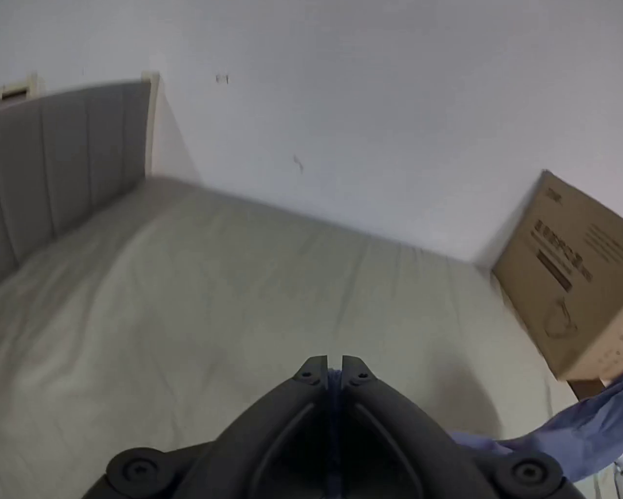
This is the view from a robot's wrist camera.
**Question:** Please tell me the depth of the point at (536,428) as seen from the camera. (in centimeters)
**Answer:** 40.7 centimeters.

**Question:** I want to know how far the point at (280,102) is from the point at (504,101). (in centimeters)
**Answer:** 77.8 centimeters.

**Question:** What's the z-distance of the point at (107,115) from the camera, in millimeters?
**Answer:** 613 millimeters.

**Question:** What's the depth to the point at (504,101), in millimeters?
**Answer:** 712 millimeters.

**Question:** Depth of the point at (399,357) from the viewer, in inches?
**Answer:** 21.8 inches.

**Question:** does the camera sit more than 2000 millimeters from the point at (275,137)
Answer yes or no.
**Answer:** No.

